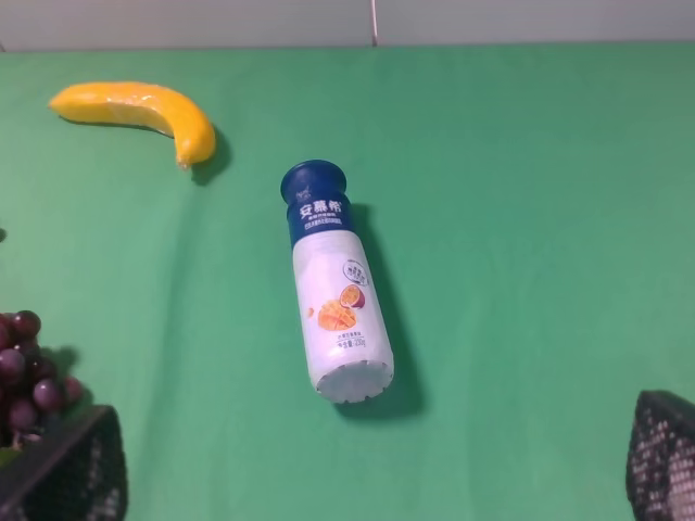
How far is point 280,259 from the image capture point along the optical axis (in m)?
0.484

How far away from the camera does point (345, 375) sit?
0.379m

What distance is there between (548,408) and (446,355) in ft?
0.225

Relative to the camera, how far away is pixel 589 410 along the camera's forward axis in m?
0.392

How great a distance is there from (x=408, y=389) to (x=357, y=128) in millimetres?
263

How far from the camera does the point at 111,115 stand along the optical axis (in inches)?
23.40

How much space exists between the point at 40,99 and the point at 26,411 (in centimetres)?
37.4

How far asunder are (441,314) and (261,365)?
0.412 feet

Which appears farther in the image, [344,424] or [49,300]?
[49,300]

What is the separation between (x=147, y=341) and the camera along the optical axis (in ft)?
1.456

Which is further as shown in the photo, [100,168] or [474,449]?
[100,168]

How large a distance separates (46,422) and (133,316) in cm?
9.2

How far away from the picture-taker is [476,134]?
0.566m

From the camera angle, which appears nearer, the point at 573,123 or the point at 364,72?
the point at 573,123

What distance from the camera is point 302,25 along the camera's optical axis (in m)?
0.644

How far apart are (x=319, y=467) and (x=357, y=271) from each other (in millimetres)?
121

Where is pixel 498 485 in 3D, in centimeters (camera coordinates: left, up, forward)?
(-8.5, -12.2, 36.6)

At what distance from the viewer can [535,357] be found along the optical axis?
41.7cm

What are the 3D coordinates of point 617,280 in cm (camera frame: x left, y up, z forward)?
(-18.7, -1.1, 45.4)

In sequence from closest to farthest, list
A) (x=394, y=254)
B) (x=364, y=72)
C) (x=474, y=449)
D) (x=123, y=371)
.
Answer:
(x=474, y=449) < (x=123, y=371) < (x=394, y=254) < (x=364, y=72)

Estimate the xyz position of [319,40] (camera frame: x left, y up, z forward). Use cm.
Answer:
(2.5, 22.4, 65.7)

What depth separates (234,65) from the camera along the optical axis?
0.655 meters

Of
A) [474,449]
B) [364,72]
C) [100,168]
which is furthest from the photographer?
[364,72]
